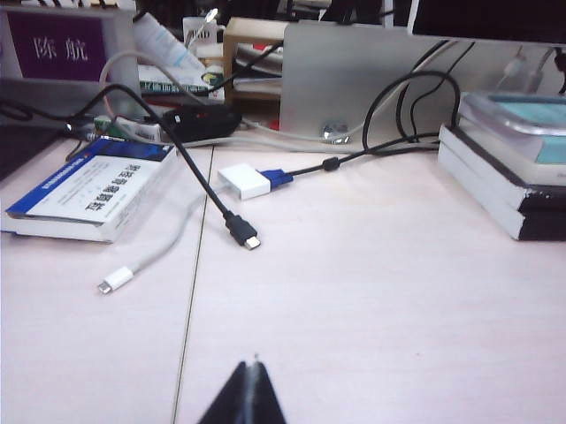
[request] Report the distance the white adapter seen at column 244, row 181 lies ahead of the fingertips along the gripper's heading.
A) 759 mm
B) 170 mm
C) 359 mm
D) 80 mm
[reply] C)
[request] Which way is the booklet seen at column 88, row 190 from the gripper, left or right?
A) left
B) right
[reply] A)
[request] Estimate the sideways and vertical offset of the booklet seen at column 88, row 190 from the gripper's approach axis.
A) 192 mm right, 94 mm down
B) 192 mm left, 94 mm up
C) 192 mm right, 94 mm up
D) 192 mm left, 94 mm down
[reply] D)
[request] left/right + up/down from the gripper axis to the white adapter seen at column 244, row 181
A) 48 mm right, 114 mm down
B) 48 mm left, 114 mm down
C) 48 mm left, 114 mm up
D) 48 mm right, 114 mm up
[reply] B)
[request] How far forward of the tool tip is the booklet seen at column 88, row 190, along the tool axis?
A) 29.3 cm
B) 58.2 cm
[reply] A)
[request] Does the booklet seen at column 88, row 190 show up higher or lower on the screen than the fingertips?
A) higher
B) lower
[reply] A)
